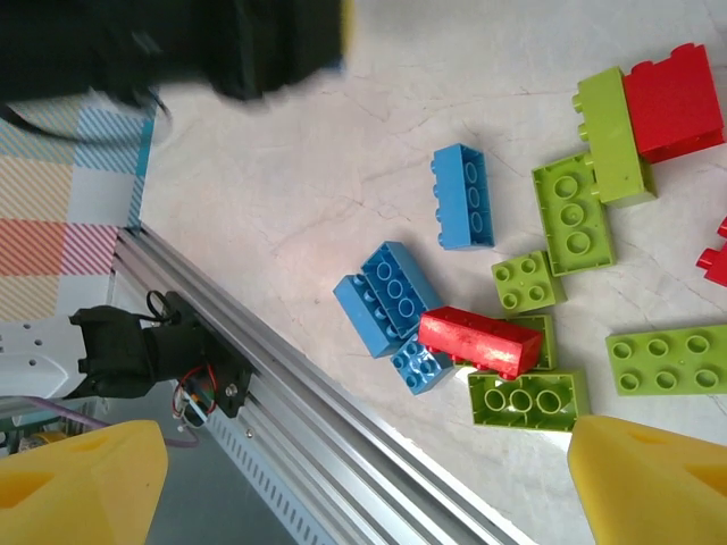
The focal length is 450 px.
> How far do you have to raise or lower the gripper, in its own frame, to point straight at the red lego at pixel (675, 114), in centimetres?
The up/down move of the end effector in its own frame that lines it up with the red lego at pixel (675, 114) is 4.9 cm up.
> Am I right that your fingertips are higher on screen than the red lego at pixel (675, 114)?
No.
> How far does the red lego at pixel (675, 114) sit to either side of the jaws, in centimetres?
14.0 cm to the right, roughly.
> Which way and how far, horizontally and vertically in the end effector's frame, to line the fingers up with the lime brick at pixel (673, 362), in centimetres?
To line the gripper up with the lime brick at pixel (673, 362) in its own frame, it should move 15.2 cm to the right and 6.2 cm down.
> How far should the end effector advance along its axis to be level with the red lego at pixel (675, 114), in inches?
The red lego at pixel (675, 114) is 5.6 in ahead.
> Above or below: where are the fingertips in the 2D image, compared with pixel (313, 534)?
The fingertips appear above pixel (313, 534) in the 2D image.
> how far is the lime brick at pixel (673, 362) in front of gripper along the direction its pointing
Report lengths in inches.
Something like 4.3 in.
